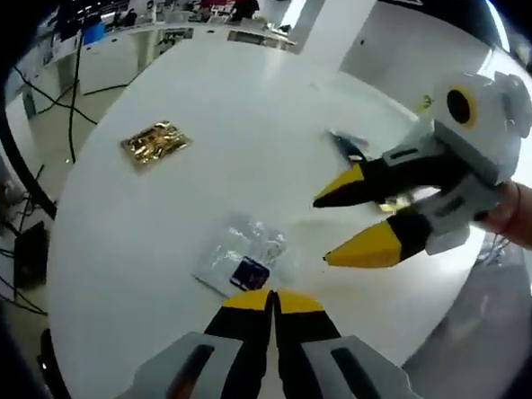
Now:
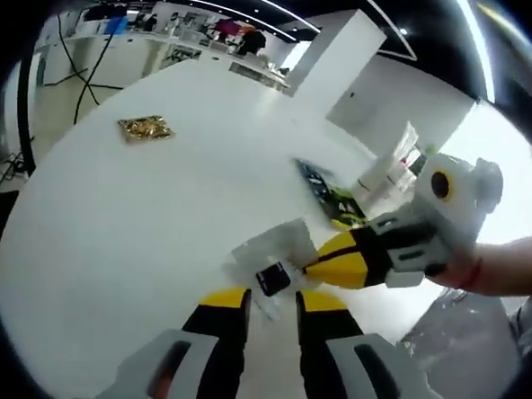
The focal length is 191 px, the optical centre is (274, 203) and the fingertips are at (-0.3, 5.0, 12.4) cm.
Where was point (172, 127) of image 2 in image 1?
[185, 130]
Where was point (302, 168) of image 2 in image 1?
[338, 143]
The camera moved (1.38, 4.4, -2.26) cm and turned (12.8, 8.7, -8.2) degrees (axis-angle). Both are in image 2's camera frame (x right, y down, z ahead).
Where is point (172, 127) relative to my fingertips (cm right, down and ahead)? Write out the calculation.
In image 1: (185, 130)
Lens distortion: too large to triangulate
Depth ~ 21.2 cm
Right of the camera ~ -13.5 cm
Down from the camera ~ -10.1 cm
Offset = (right, down, depth) - fingertips = (-13.5, -10.1, 21.2) - (-0.3, 5.0, 12.4) = (-13.2, -15.1, 8.8) cm
Would closing now pinch that exact spot? no
